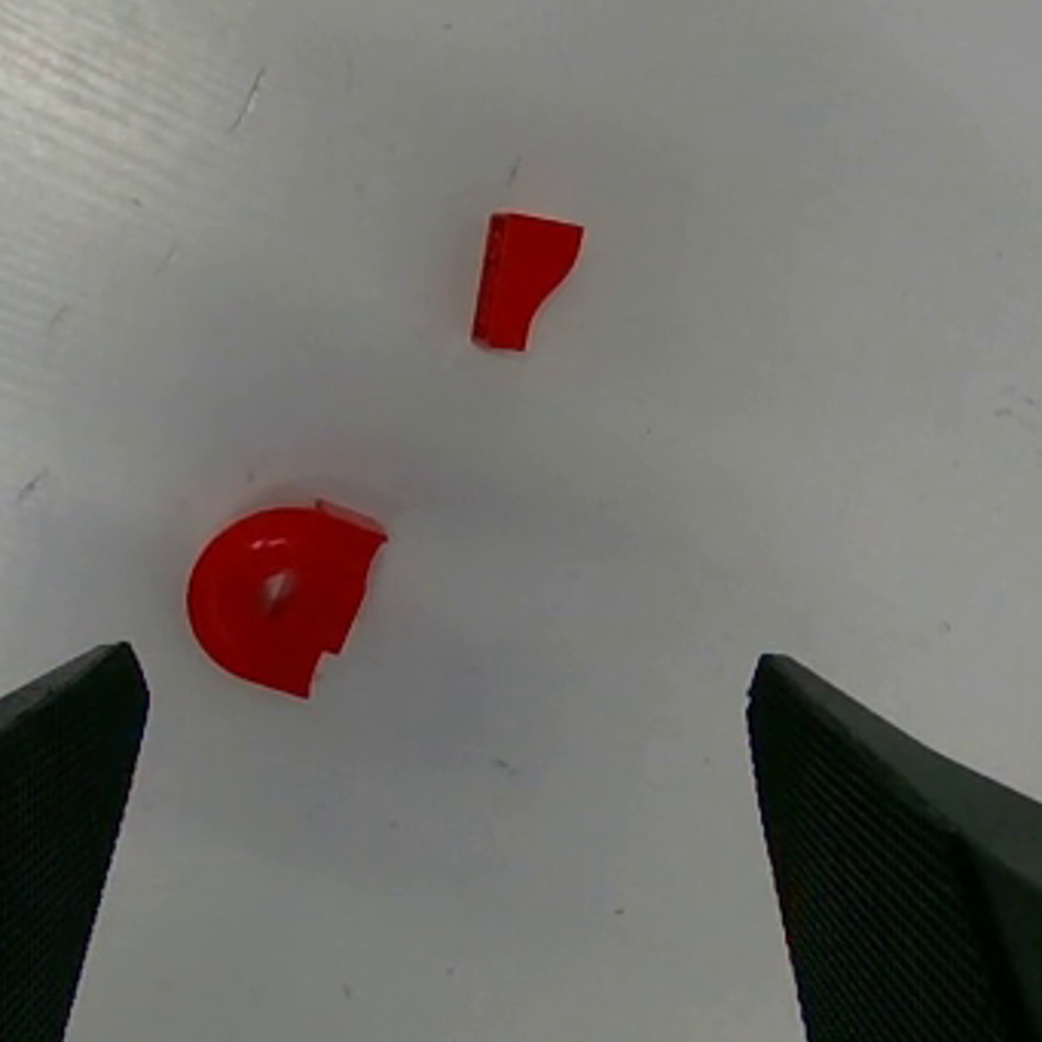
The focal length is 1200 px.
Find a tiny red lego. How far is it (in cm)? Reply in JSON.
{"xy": [521, 276], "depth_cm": 28.2}
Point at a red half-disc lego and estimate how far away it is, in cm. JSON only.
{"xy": [279, 597], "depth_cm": 28.6}
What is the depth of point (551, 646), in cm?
32.2
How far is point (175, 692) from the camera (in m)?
0.297
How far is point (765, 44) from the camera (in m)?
0.298
